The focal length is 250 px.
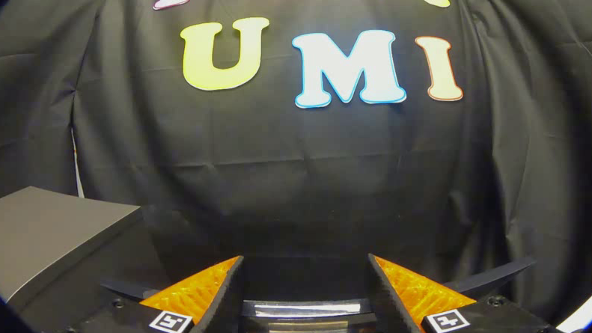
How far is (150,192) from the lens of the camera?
2.641 feet

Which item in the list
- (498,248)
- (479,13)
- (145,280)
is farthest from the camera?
(479,13)

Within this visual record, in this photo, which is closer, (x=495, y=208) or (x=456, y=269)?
(x=495, y=208)

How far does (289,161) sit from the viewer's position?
791 millimetres

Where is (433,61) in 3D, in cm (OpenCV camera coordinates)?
(49.9, -44.5, 71.9)

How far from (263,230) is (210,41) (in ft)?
2.667

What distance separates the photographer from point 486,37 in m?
0.648

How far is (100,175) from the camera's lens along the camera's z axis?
739 mm

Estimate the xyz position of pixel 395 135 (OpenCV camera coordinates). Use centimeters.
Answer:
(32.8, -12.0, 75.8)

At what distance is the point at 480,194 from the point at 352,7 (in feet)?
3.066

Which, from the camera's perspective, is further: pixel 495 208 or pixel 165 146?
pixel 165 146

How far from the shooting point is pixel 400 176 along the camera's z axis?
0.776 metres

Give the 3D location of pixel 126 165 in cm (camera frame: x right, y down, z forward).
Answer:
(-65.2, -0.3, 77.5)

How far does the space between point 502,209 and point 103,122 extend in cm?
145.6

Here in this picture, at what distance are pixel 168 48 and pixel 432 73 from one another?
0.997m

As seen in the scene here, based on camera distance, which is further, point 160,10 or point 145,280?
point 160,10

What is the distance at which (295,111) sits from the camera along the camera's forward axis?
77.3 cm

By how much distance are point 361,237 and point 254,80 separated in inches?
28.49

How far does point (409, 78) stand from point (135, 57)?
1037 mm

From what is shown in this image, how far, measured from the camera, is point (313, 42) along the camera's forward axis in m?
0.733

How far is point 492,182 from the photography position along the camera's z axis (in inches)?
25.15

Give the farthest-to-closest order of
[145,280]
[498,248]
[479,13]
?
[479,13], [498,248], [145,280]

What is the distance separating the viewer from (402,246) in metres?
0.819
